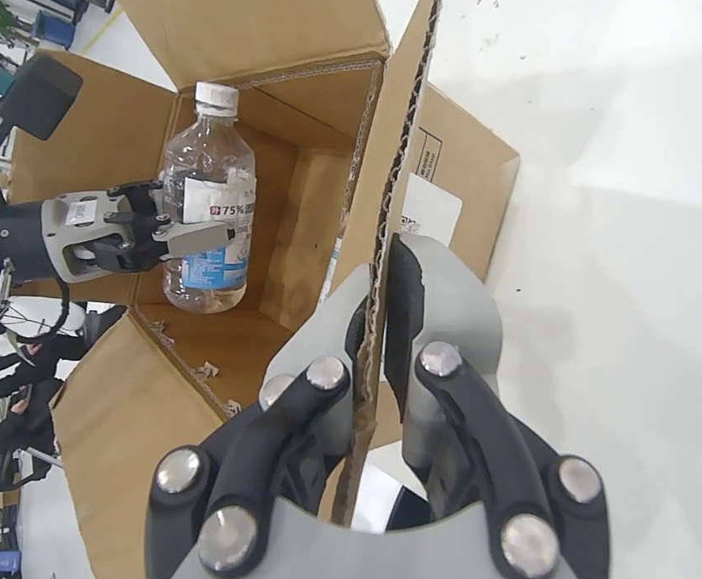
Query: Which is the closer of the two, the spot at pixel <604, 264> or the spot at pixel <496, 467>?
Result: the spot at pixel <496, 467>
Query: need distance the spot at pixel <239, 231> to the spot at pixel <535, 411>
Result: approximately 27.9 centimeters
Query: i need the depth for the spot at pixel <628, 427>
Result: approximately 23.9 centimeters
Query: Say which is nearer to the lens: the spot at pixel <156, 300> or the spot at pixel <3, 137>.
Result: the spot at pixel <3, 137>
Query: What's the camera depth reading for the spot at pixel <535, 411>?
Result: approximately 28.1 centimeters
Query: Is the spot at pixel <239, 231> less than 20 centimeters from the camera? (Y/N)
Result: N
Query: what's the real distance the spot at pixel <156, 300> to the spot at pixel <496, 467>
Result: approximately 45.8 centimeters
